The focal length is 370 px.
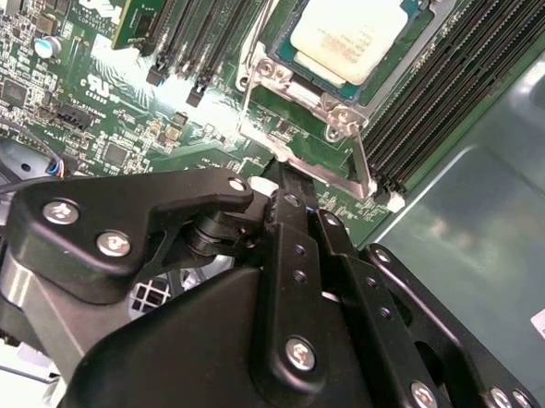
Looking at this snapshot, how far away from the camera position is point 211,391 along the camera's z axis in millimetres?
57

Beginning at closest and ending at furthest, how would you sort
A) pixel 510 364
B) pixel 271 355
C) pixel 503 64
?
pixel 271 355, pixel 510 364, pixel 503 64

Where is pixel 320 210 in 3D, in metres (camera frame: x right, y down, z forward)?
(0.017, 0.002, 0.134)

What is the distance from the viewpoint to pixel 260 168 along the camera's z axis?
214mm

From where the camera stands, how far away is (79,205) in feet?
0.236

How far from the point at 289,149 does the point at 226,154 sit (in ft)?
0.117

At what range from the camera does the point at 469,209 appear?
183 mm

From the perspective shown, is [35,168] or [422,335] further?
[35,168]

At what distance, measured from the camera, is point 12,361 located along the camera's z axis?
0.184 meters

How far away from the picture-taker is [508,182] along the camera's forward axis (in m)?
0.170

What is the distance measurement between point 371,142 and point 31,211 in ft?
0.569

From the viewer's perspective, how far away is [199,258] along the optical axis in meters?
0.107

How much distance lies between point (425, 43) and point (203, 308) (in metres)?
0.168

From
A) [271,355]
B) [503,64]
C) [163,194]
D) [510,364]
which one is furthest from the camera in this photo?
[503,64]

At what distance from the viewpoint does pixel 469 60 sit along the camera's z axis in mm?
179

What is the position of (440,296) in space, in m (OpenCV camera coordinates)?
(0.079, 0.044, 0.175)

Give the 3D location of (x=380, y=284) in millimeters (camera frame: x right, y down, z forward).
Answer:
(28, 21, 96)

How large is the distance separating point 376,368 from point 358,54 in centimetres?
14.4

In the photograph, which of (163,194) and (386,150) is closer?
(163,194)

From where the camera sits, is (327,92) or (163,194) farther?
(327,92)

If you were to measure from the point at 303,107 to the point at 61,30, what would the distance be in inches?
4.89

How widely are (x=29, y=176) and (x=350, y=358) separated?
0.234 metres

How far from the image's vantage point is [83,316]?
0.064 metres
